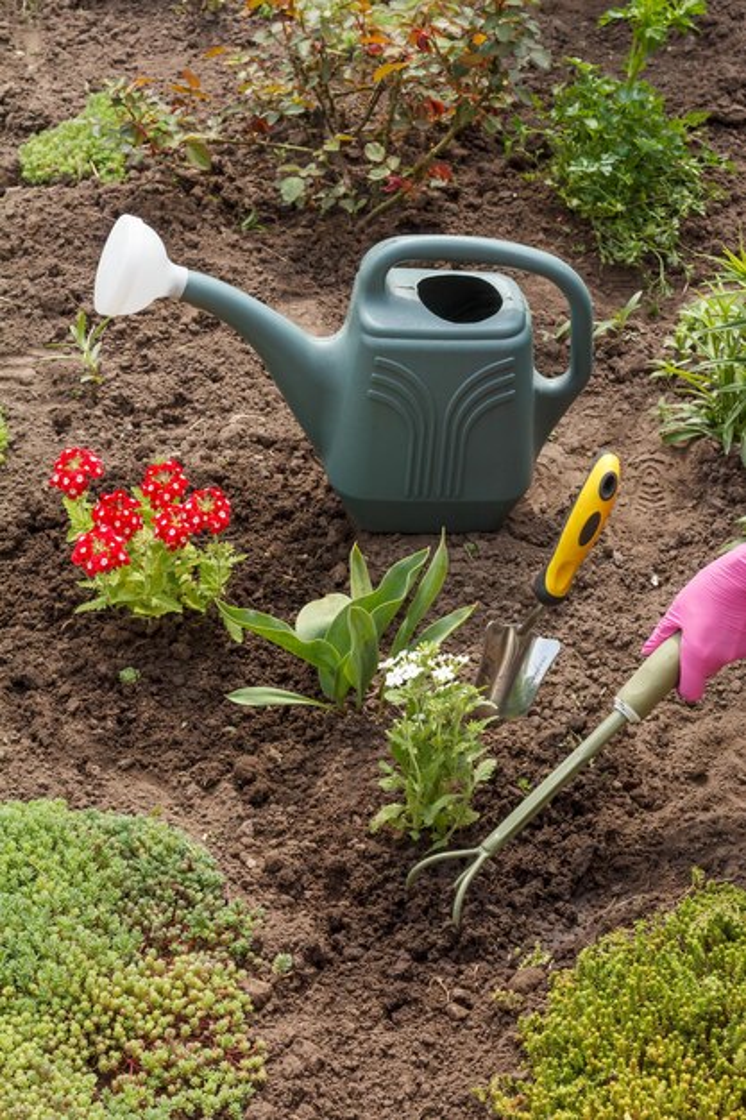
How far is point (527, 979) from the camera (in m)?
2.924
